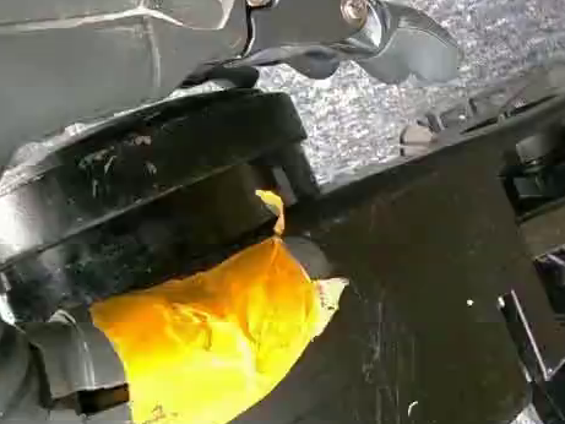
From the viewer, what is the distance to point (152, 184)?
10.1 centimetres

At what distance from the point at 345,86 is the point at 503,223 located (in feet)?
0.897

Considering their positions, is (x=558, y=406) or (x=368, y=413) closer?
(x=368, y=413)

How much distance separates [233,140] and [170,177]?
0.015 m

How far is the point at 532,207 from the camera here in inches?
5.36

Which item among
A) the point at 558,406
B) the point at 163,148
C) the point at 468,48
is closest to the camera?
the point at 163,148

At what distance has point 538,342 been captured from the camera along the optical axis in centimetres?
12.8

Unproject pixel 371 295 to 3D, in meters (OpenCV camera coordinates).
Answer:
(0.019, 0.018, 0.111)

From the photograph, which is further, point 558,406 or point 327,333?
point 558,406

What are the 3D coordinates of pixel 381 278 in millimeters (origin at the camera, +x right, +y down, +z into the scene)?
(21, 14, 112)

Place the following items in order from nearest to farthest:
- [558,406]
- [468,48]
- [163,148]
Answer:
[163,148]
[558,406]
[468,48]

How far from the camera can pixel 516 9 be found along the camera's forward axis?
0.319 metres

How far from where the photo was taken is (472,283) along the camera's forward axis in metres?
0.121

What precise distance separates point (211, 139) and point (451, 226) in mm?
57

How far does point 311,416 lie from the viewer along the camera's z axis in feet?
0.343

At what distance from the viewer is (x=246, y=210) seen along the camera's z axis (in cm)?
10.8

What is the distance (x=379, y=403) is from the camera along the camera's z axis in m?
0.109

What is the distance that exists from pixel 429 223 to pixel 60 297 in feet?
0.254

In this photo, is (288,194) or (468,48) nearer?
(288,194)

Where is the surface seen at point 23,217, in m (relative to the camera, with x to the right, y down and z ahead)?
(-0.048, 0.001, 0.101)

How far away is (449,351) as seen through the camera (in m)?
0.117

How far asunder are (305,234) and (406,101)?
28.8cm

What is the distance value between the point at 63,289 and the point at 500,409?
0.326 feet
